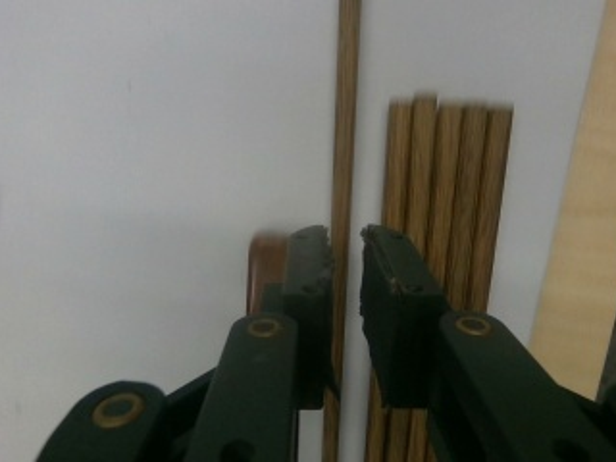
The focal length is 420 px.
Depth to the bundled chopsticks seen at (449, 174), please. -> 12.7 centimetres from the camera.
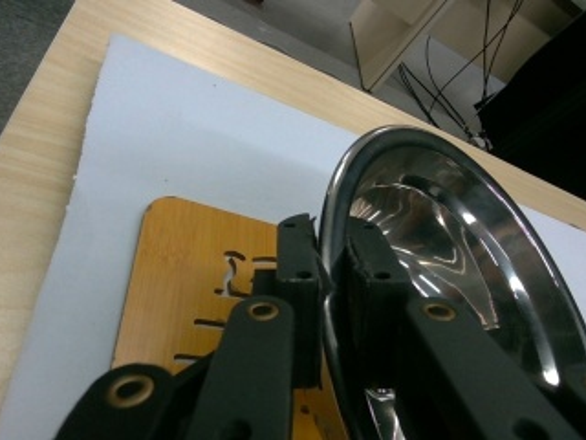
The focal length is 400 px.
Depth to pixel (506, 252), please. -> 16.2 centimetres from the camera.
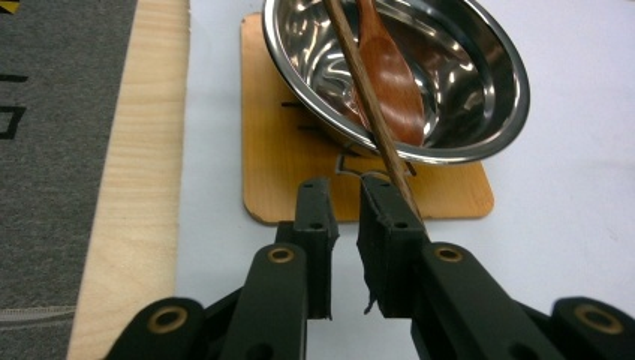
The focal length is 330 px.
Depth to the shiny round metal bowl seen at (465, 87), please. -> 18.5 centimetres from the camera.
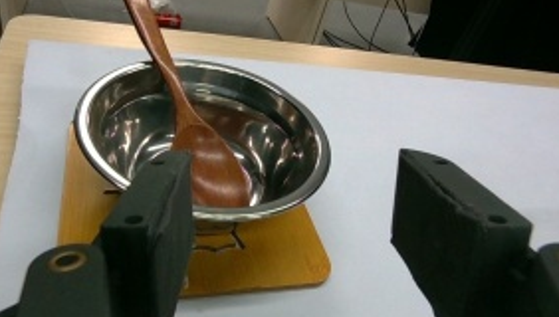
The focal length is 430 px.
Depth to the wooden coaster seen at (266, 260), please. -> 23.1 centimetres from the camera.
